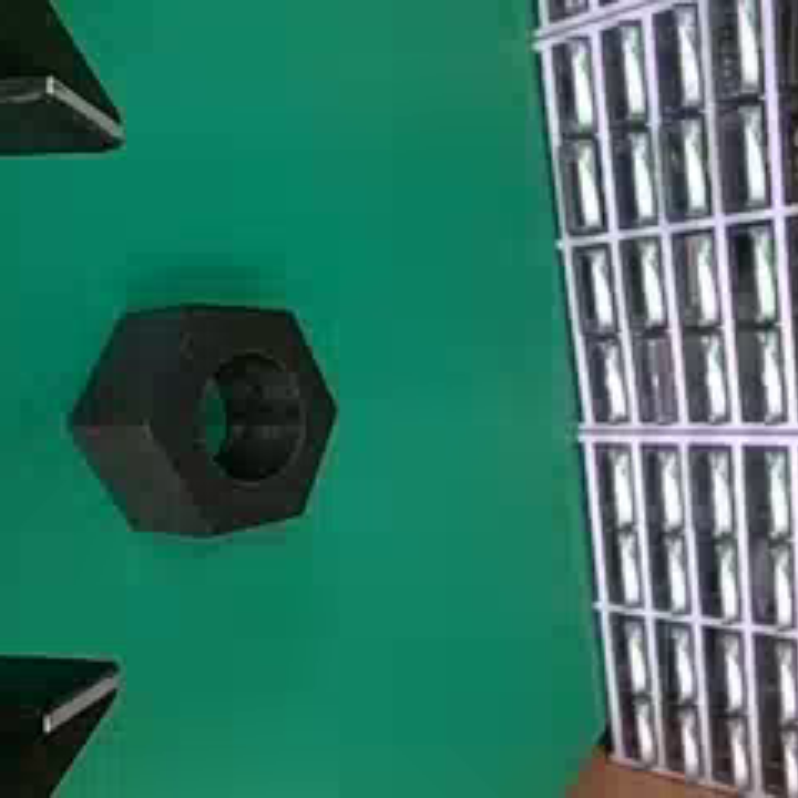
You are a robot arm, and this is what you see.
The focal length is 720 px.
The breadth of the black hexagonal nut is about 0.100 m.
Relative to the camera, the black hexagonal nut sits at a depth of 0.258 m.
